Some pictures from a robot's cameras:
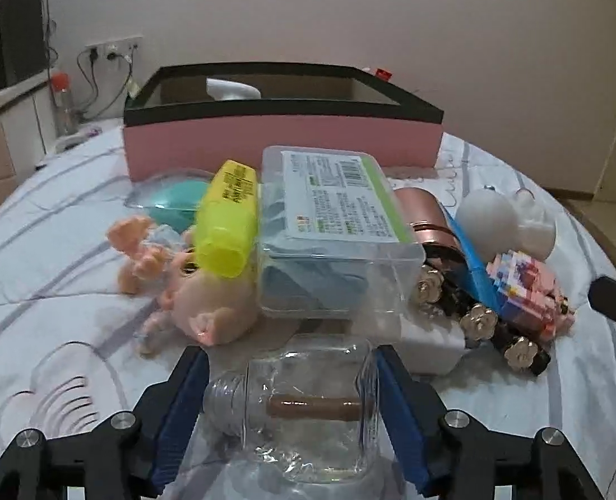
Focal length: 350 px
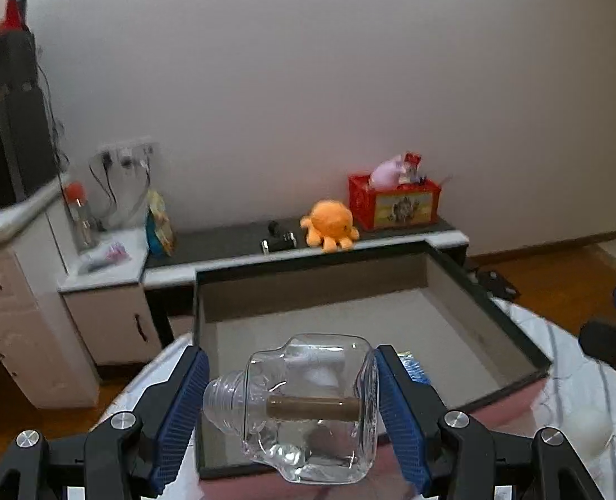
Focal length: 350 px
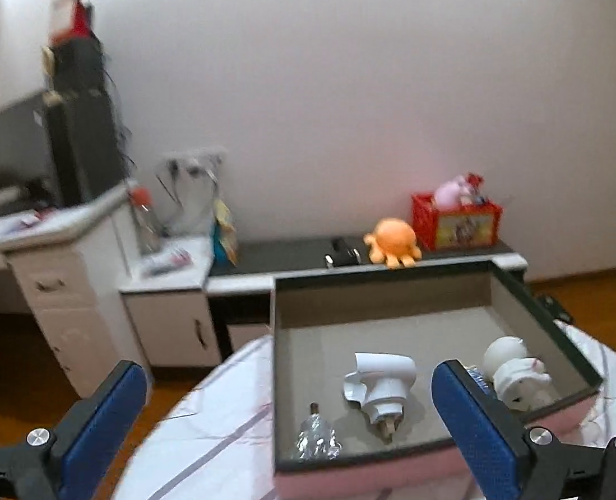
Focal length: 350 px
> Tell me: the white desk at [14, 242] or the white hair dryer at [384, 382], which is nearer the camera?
white hair dryer
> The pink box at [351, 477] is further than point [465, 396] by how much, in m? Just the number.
0.10
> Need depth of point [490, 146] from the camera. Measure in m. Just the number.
1.31
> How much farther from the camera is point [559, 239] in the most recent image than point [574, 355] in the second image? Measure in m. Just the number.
1.24
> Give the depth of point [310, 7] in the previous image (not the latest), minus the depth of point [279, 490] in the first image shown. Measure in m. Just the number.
0.96
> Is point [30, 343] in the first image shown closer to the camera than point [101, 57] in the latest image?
yes
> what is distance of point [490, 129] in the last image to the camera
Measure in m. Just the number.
1.28
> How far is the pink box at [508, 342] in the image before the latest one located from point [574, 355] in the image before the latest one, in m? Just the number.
0.12
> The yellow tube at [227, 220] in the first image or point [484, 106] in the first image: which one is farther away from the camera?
point [484, 106] in the first image
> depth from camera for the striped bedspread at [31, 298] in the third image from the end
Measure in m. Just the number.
0.14
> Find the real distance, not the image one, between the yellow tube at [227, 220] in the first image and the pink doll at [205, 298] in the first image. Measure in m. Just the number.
0.03
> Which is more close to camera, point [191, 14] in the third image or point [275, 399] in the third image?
point [275, 399] in the third image
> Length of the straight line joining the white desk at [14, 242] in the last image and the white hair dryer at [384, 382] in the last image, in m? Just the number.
1.06
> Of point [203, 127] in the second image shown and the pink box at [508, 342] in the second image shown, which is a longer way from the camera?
point [203, 127] in the second image shown
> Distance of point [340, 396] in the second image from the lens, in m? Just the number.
0.10
